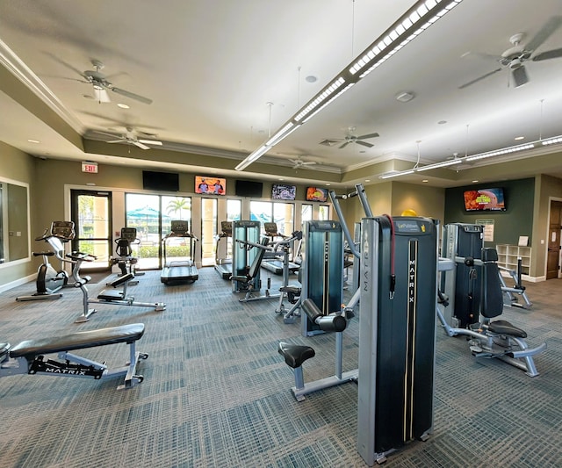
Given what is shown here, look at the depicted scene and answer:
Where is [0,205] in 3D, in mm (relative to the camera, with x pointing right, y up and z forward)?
(-5998, 601, 5254)

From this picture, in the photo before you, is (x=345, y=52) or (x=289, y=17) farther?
(x=345, y=52)

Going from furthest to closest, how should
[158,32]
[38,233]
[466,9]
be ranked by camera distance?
[38,233], [158,32], [466,9]

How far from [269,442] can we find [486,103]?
571 cm

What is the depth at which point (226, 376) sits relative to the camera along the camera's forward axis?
2.47m

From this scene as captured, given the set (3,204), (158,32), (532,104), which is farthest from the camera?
(3,204)

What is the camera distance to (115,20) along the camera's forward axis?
2.61 m

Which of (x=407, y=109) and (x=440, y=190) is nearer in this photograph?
(x=407, y=109)

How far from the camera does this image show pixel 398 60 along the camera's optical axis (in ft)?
10.2

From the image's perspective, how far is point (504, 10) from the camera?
2359mm

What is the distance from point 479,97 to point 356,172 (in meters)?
4.78

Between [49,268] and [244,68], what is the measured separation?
5.58m

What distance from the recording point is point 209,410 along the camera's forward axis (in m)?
2.01

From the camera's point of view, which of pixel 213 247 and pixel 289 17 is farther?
pixel 213 247

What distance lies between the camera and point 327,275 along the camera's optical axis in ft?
11.4

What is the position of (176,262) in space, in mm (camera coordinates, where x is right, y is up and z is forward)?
(-3216, -888, 7531)

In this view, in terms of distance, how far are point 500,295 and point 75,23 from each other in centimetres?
575

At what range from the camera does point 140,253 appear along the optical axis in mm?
8109

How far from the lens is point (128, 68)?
343 cm

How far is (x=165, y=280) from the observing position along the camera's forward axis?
584 cm

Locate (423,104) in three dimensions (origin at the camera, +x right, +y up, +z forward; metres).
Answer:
(2.49, 2.27, 4.30)

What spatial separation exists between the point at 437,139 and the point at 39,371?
7.96 m

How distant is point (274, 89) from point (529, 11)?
294 cm
